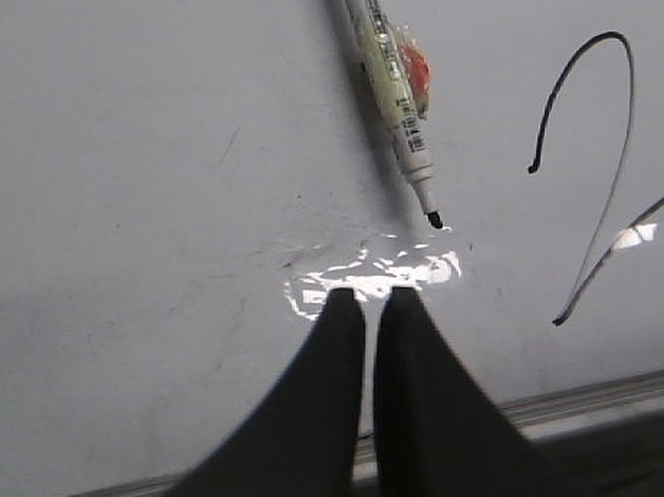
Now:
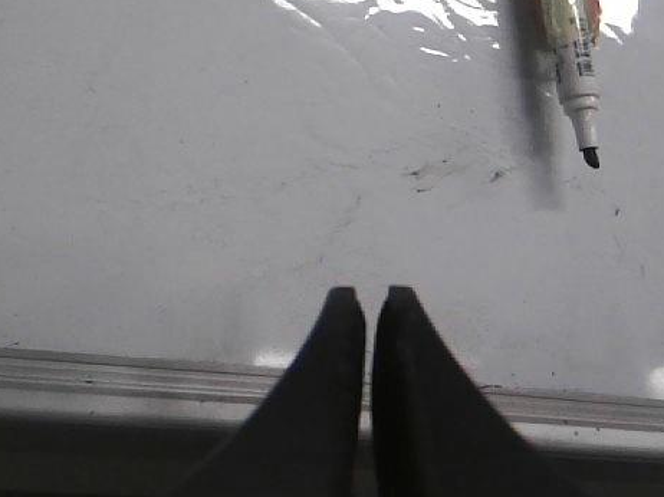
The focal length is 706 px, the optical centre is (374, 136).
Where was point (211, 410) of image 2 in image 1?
out of view
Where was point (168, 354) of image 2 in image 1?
[104, 483]
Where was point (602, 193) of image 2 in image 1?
[455, 234]
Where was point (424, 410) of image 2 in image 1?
on the gripper
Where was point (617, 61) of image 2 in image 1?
[449, 106]
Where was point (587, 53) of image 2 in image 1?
[415, 130]
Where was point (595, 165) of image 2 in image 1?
[439, 226]
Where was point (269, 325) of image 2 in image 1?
[185, 434]
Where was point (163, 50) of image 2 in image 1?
[36, 219]
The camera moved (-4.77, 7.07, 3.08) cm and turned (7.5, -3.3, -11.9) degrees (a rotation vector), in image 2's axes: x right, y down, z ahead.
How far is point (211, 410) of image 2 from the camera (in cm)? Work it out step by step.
Match in image 1: out of view, so can't triangulate
Depth by eye: about 21.2 cm
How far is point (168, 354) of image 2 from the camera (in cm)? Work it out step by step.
Match in image 1: (104, 483)
Lens distortion: small
Corrected for the turn = (104, 483) rotated by (-7.5, 3.3, 11.9) degrees = (54, 531)
Parallax in y = 531 - 354 = 177 px
Pixels from centre = 531 - 136 = 395 px
Depth = (focal length * move down - pixels from centre * move ahead) / parallax = (706 * 7.07 - 395 * 3.08) / 177 = (4991.42 - 1216.6) / 177 = 3774.82 / 177 = 21.3 cm
